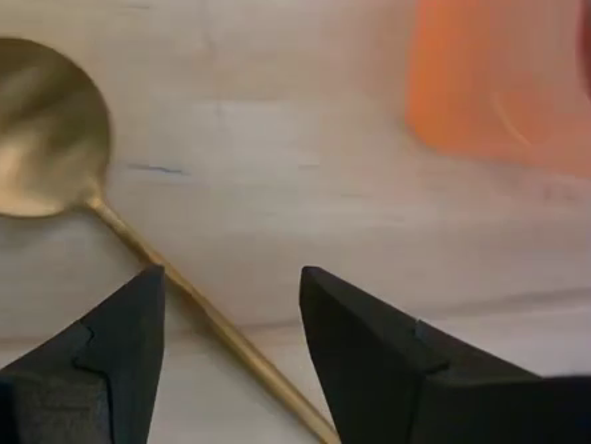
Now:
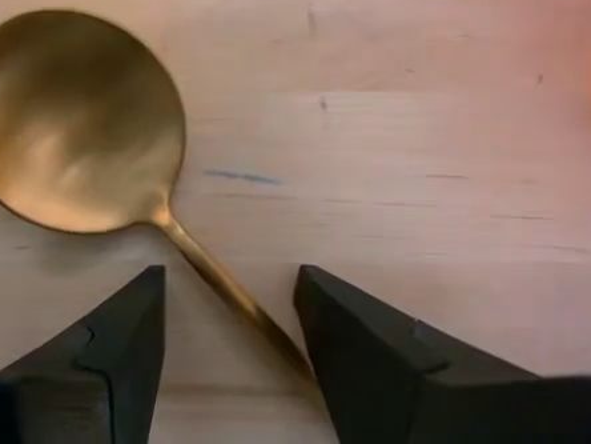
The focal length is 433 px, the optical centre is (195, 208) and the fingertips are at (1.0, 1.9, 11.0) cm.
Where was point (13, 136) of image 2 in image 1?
out of view
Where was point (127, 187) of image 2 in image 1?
[65, 179]
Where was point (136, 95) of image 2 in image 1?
[72, 106]
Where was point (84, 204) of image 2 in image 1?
[29, 194]
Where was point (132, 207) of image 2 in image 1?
[70, 195]
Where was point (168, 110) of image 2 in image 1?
[98, 118]
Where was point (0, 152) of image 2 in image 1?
out of view
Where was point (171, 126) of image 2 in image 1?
[99, 128]
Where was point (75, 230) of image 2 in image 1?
[22, 215]
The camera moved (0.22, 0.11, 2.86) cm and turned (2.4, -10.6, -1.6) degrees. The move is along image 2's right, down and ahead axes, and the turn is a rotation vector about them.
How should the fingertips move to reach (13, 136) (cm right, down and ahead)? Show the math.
Same point in image 1: out of view, so can't triangulate
Depth by eye ≈ 9.7 cm
Right of the camera = (x − centre x) × depth ÷ focal length = (13 − 195) × 9.7 ÷ 433 = -4.1 cm
Down from the camera = (y − centre y) × depth ÷ focal length = (136 − 208) × 9.7 ÷ 433 = -1.6 cm
From the fingertips = (right, down, depth) − fingertips = (-4.1, -1.6, 9.7) − (1.0, 1.9, 11.0) = (-5.1, -3.5, -1.3) cm
Would closing now pinch that exact spot? no
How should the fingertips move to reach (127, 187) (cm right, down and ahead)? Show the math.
Same point in image 1: (65, 179)
Lens distortion: small
Without the rotation = (65, 179) rotated by (-2.4, 10.6, 1.6) degrees = (149, 196)
Shift in x = 149 − 127 = 22 px
Pixels from centre = 149 − 195 = -46 px
Depth = (focal length × move right − pixels from centre × move ahead) ÷ shift = (433 × 0.22 − (-46) × 2.86) ÷ 22 = (95.26 − (-131.56)) ÷ 22 = 226.82 ÷ 22 = 10.3 cm
Right of the camera = (x − centre x) × depth ÷ focal length = (127 − 195) × 10.3 ÷ 433 = -1.6 cm
Down from the camera = (y − centre y) × depth ÷ focal length = (187 − 208) × 10.3 ÷ 433 = -0.5 cm
From the fingertips = (right, down, depth) − fingertips = (-1.6, -0.5, 10.3) − (1.0, 1.9, 11.0) = (-2.6, -2.4, -0.7) cm
Would closing now pinch that exact spot? no
